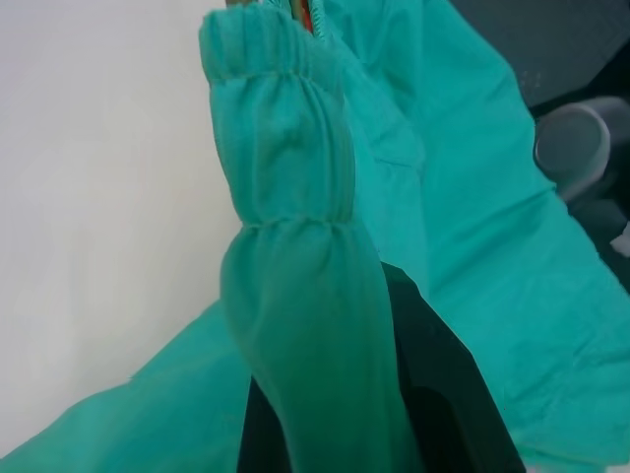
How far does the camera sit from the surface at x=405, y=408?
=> 6.2 centimeters
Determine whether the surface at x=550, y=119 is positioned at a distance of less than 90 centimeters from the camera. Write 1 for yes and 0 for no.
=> 1
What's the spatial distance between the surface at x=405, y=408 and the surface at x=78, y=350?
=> 22.2 centimeters
